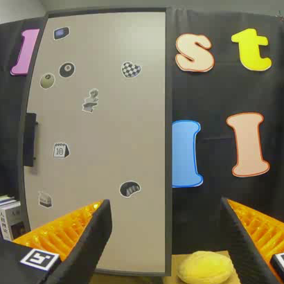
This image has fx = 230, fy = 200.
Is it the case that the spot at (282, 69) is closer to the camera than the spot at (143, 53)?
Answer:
nope
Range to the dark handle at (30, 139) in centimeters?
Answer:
It's about 50.3 cm away.
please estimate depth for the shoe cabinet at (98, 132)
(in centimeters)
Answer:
Estimated at 50.9 cm.
